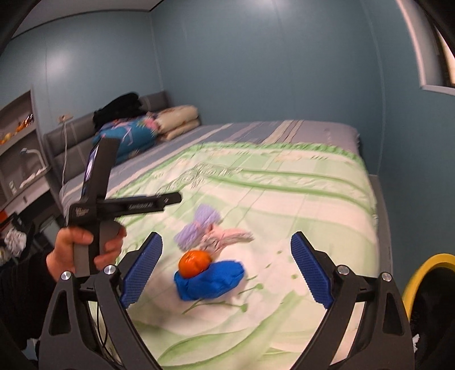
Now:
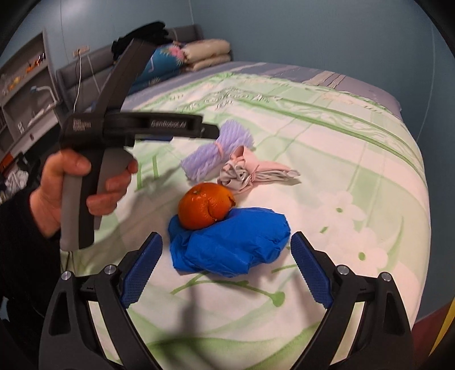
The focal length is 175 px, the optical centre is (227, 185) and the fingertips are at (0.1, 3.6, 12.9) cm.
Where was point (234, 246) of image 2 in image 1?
[212, 281]
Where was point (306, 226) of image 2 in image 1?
[256, 266]
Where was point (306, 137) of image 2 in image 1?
[259, 203]
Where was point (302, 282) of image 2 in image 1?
[256, 297]
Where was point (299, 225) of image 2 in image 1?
[252, 266]
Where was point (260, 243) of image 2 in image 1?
[225, 277]
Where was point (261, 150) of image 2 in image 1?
[226, 221]
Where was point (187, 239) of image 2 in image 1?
[186, 283]
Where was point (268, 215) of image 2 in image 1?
[231, 262]
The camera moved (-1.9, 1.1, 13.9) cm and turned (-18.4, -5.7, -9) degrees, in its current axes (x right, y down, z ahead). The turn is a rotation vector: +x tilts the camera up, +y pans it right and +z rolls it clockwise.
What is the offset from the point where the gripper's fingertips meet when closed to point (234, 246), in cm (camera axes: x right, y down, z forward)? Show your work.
Same point in image 1: (212, 281)
Lens distortion: too large to triangulate
Depth by eye ~ 13.4 cm
Right of the camera ~ 0.6 cm
Down from the camera ~ 4.9 cm
Offset = (right, down, depth) - fingertips = (0.6, 4.9, 13.4) - (0.1, 3.6, 12.9) = (0.5, 1.3, 0.5) cm
Would closing now pinch that exact spot? maybe
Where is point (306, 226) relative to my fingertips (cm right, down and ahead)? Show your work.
Same point in image 1: (256, 266)
Lens distortion: too large to triangulate
Depth by eye ~ 17.4 cm
Right of the camera ~ 8.6 cm
Down from the camera ~ 4.6 cm
Offset = (right, down, depth) - fingertips = (8.6, 4.6, 17.4) - (0.1, 3.6, 12.9) = (8.5, 1.0, 4.5) cm
Would closing now pinch that exact spot? no
